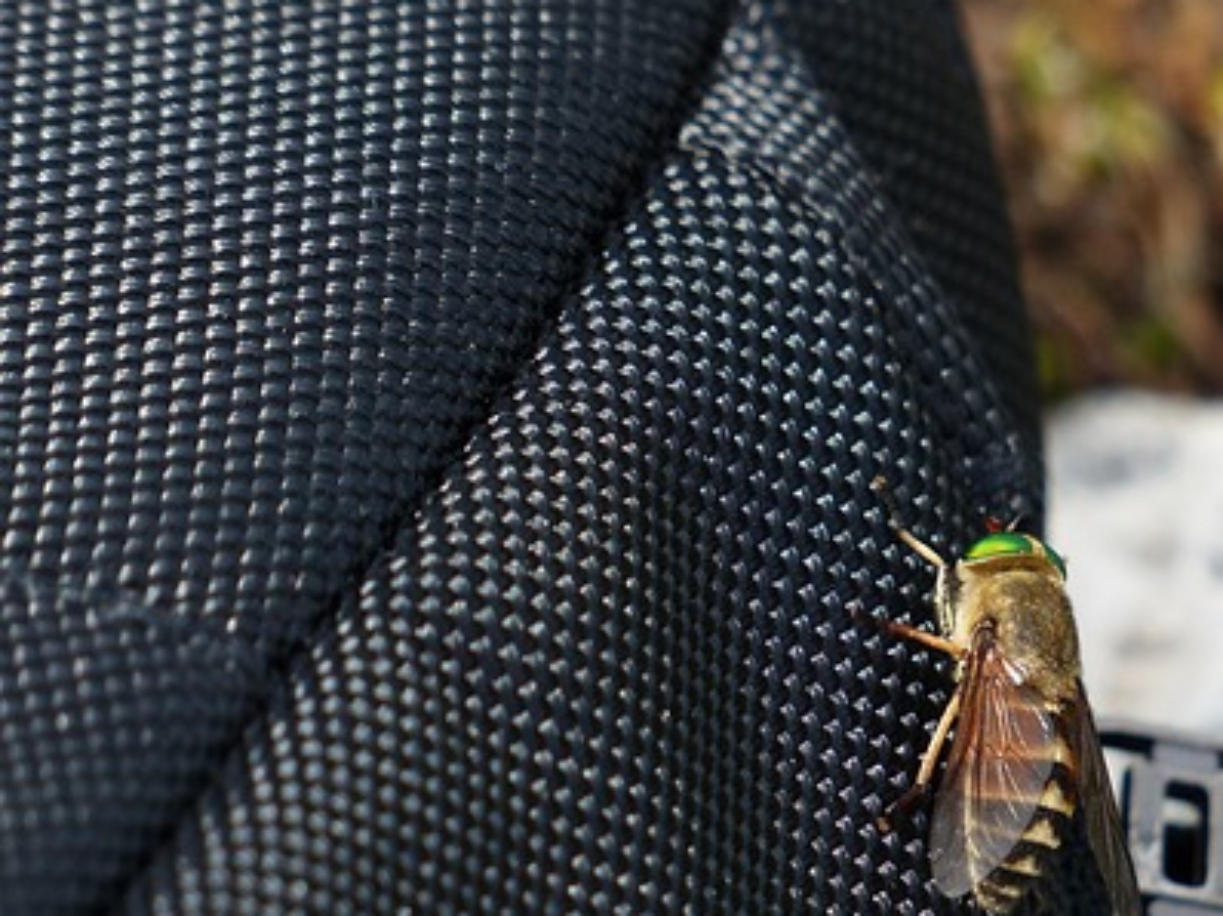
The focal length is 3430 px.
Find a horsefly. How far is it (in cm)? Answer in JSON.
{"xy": [1012, 730], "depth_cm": 14.9}
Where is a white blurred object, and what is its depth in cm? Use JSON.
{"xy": [1221, 582], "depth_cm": 22.8}
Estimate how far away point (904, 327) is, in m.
0.15
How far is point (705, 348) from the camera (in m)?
0.14
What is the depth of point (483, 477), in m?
0.14
